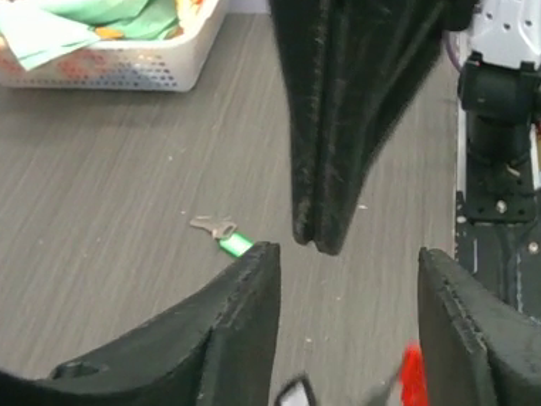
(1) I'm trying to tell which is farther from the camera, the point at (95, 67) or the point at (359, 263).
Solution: The point at (95, 67) lies farther out.
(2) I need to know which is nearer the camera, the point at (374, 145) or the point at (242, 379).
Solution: The point at (242, 379) is closer to the camera.
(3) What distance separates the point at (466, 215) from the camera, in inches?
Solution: Approximately 23.9 inches.
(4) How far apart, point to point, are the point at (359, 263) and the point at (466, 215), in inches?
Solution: Straight line: 4.8 inches.
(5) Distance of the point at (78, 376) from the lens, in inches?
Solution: Roughly 2.8 inches from the viewpoint.
